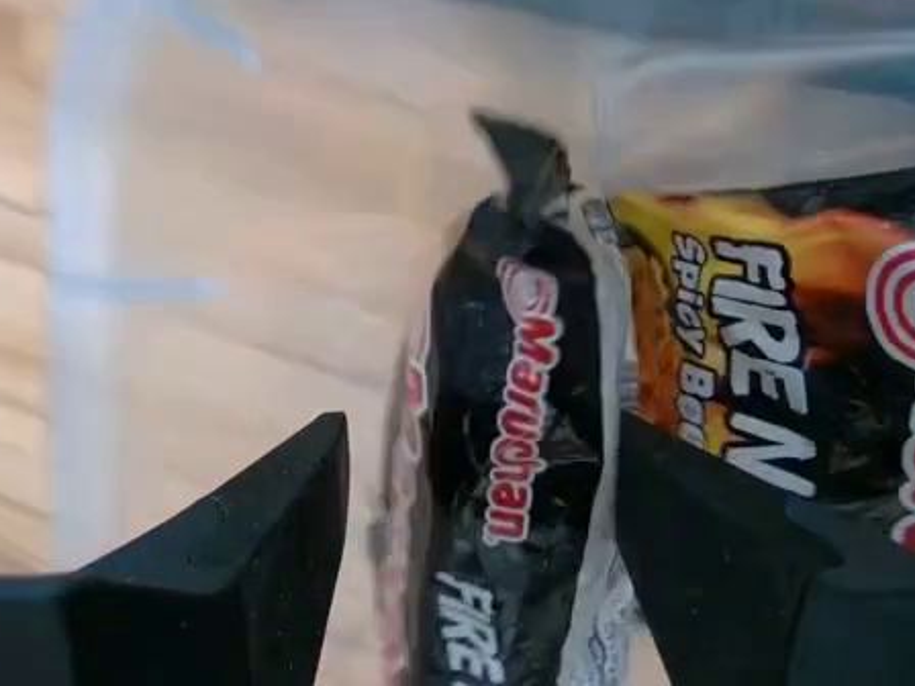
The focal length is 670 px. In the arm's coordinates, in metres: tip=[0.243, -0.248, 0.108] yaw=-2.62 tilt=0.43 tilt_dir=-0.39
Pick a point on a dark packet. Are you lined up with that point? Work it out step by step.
Dark packet: at (517, 442)
Going straight down, the gripper lands at: (501, 419)
Offset right in the picture ≈ 0.003 m
Offset up in the picture ≈ -0.004 m
Picture right, in the arm's axes = (cos(yaw), sin(yaw)) = (cos(-2.62), sin(-2.62)) = (-0.867, -0.498)
Picture up, in the arm's axes = (-sin(yaw), cos(yaw)) = (0.498, -0.867)
Move = offset right · picture right + offset up · picture up = 0.003 · (-0.867, -0.498) + (-0.004) · (0.498, -0.867) = (-0.005, 0.002) m
Target = tip + move = (0.243, -0.248) + (-0.005, 0.002) = (0.238, -0.246) m
Length of the move = √((-0.005)² + 0.002²) = 0.005 m
Lined up (within 0.02 m)? 0.005 < 0.02, so yes
